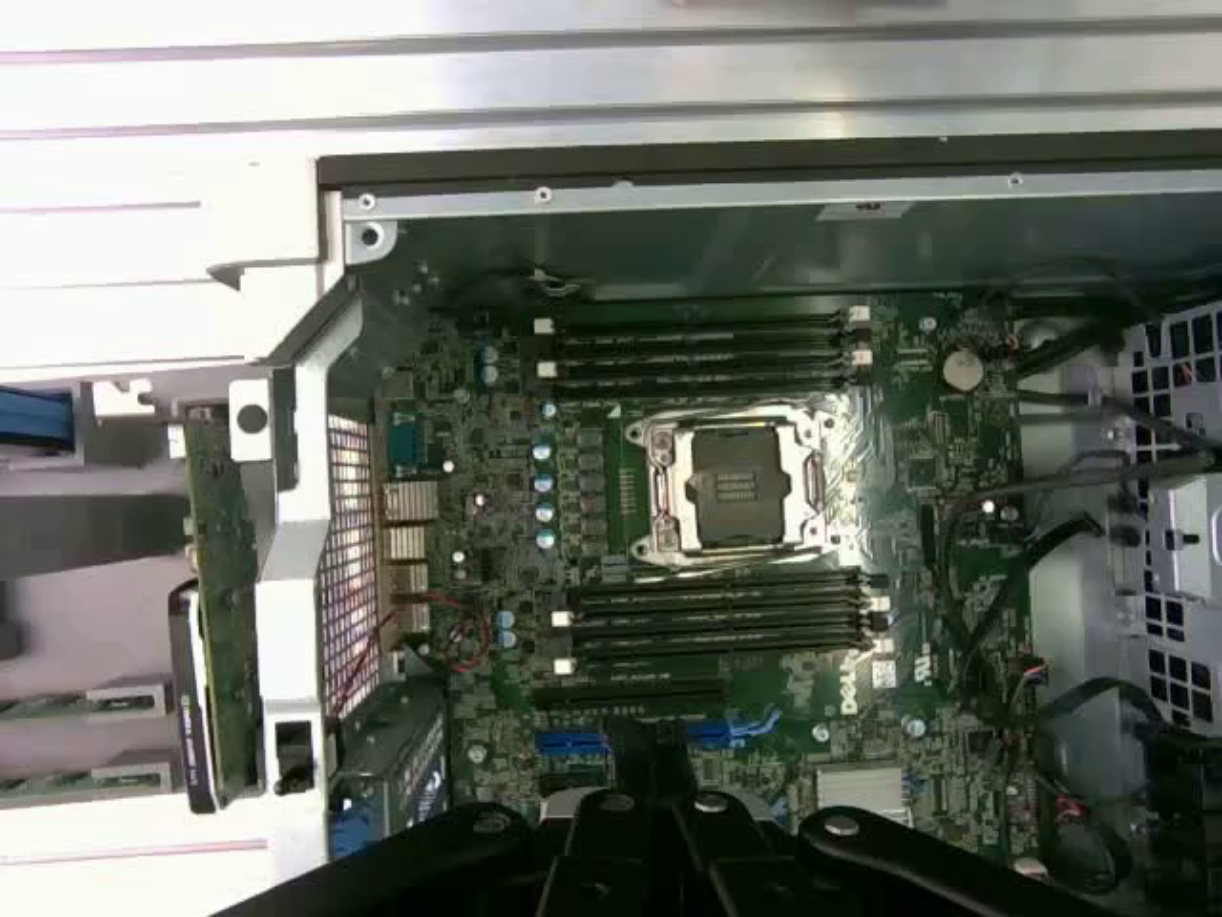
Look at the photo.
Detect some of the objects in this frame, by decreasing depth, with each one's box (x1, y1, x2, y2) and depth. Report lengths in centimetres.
1. black cable: [1016, 388, 1222, 451]; 38.1 cm
2. black cable: [1014, 321, 1125, 378]; 37.9 cm
3. black RAM slot: [554, 374, 848, 401]; 36.2 cm
4. black RAM slot: [558, 352, 848, 382]; 36.2 cm
5. black RAM slot: [573, 586, 865, 617]; 36.0 cm
6. black RAM slot: [552, 334, 844, 365]; 36.0 cm
7. black RAM slot: [577, 627, 867, 665]; 36.0 cm
8. black RAM slot: [569, 567, 880, 604]; 36.0 cm
9. green computer motherboard: [376, 292, 1035, 858]; 35.9 cm
10. black RAM slot: [569, 608, 861, 646]; 35.9 cm
11. green circuit board: [378, 292, 1035, 856]; 35.9 cm
12. black RAM slot: [531, 678, 727, 711]; 35.9 cm
13. black RAM slot: [554, 311, 844, 342]; 35.9 cm
14. black cable: [957, 512, 1104, 690]; 35.4 cm
15. black cable: [1029, 676, 1167, 726]; 34.6 cm
16. black cable: [978, 256, 1163, 321]; 32.0 cm
17. green circuit board: [183, 409, 262, 800]; 31.5 cm
18. black cable: [938, 453, 1216, 600]; 29.4 cm

